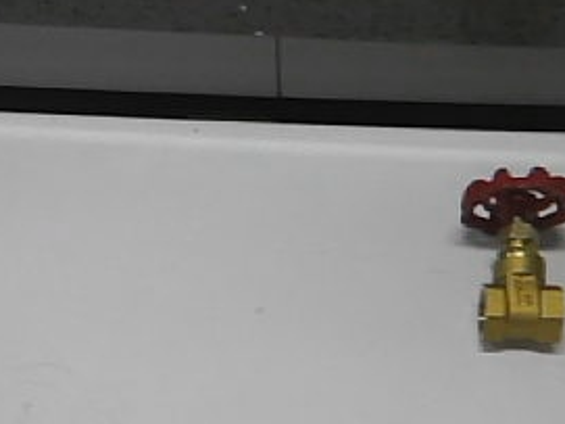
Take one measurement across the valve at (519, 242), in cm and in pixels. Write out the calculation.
True span ≈ 7.0 cm
Edge pixels: (519, 178), (519, 343)
Span in pixels = 343 - 178 = 165 px
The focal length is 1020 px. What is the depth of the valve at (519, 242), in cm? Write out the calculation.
Depth = focal length · true span / span in pixels = 1020 · 7.0 / 165 = 43.3 cm
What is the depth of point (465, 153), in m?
0.51
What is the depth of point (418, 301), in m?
0.46
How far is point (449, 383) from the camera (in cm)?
43.4
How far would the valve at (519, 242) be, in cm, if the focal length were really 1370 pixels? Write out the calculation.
Depth = focal length · true span / span in pixels = 1370 · 7.0 / 165 = 58.1 cm
